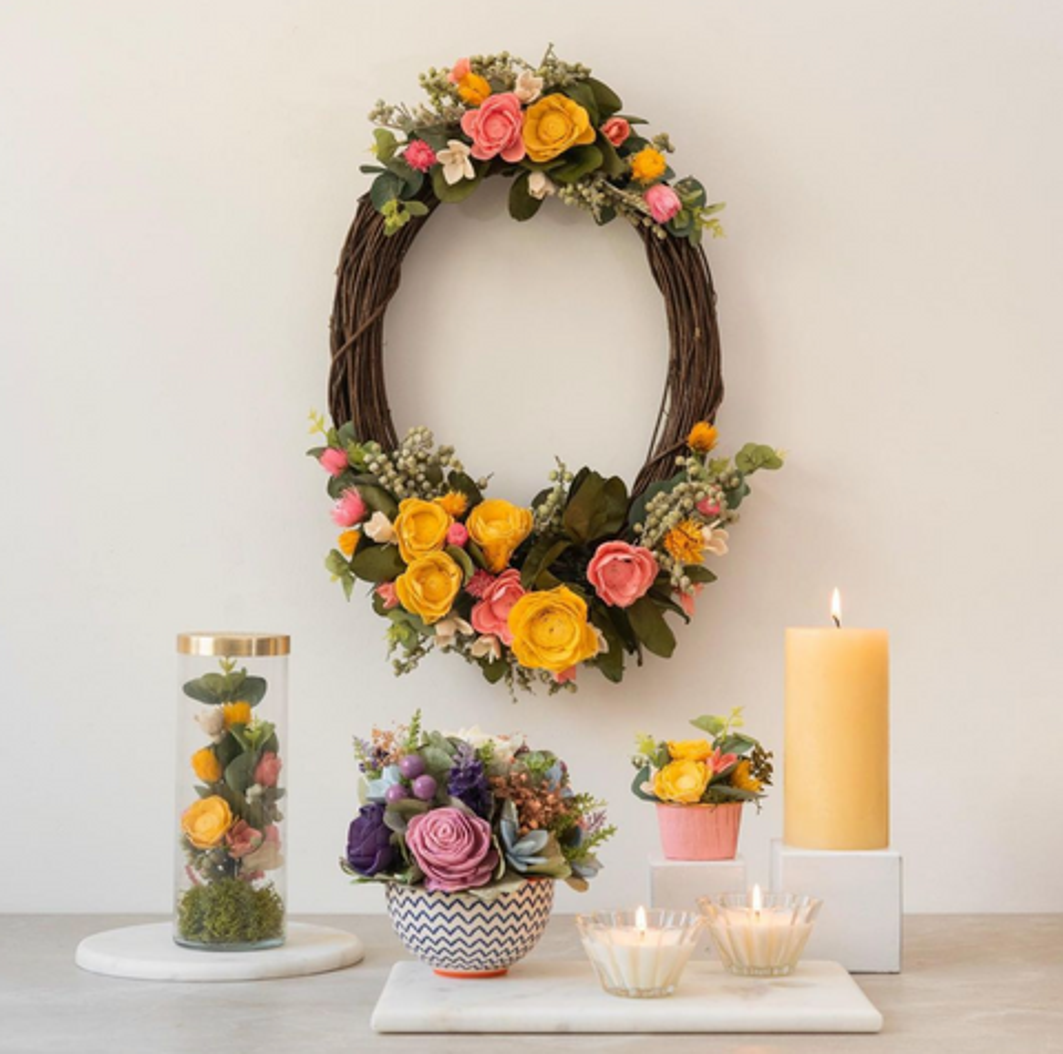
The real-world length of the glass cylinder jar comes to approximately 0.24 metres.
The span of the glass votive candle holder located at (638, 948) from edge to edge is 0.08 metres.
The real width of the glass cylinder jar is roughly 0.08 metres.
The width of the oval grapevine wreath is 0.34 metres.
The real-world length of the oval grapevine wreath comes to approximately 0.52 metres.
Looking through the camera, the glass cylinder jar is about 1.82 metres away.
The longest visible dimension of the white tray located at (607, 1013) is 0.34 metres.
The zigzag patterned pot located at (470, 926) lies at roughly 1.69 metres from the camera.
